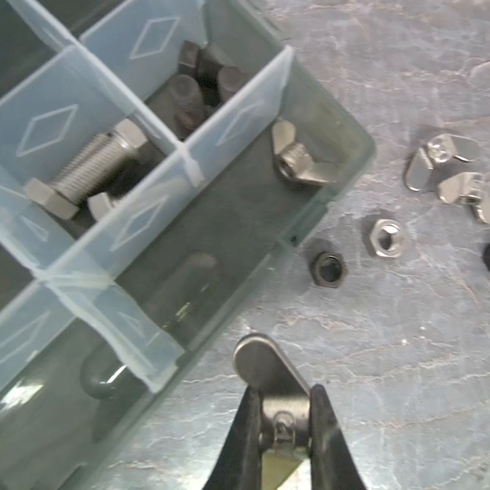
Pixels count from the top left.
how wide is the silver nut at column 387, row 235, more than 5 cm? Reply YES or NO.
NO.

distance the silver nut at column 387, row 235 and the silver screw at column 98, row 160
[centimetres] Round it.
About 17 cm, straight-line.

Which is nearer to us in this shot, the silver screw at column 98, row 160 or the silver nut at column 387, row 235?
That would be the silver screw.

